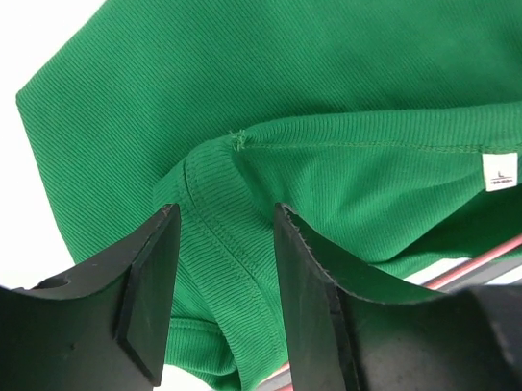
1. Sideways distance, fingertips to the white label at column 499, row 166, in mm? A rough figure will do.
113 to the right
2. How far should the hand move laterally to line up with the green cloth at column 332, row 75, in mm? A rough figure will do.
45 to the right
